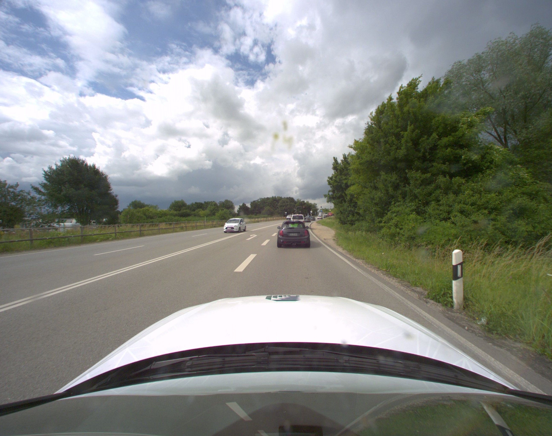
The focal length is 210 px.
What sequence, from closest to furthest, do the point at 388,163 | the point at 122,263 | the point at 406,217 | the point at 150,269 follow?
the point at 150,269, the point at 122,263, the point at 406,217, the point at 388,163

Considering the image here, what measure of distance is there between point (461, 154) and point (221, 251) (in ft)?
39.3

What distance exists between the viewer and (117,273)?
229 inches

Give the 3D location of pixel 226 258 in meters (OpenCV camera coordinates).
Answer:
(-2.06, 1.59, 7.93)

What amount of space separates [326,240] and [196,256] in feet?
27.9

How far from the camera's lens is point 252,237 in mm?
16428

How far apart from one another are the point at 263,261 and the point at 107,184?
4625 centimetres

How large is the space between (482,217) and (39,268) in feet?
51.9

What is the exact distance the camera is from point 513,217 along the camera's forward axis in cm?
803

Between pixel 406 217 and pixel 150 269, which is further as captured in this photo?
pixel 406 217

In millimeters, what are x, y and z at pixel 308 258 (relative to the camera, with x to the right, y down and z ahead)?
(1069, 1544, 7784)

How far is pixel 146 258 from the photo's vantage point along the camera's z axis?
27.5 feet

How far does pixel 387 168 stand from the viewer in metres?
13.6

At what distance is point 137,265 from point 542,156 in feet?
68.0

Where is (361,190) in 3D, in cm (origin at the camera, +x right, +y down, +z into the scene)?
(771, -240, 1946)

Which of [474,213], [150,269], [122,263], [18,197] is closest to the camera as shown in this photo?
[150,269]

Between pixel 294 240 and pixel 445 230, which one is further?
pixel 294 240

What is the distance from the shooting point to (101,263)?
7426 mm

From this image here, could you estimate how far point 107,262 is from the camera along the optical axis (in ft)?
24.9

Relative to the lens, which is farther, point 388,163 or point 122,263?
point 388,163

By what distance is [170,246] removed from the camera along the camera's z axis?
1196 cm

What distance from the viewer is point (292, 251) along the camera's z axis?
9.58 m

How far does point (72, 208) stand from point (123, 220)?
10.7 m
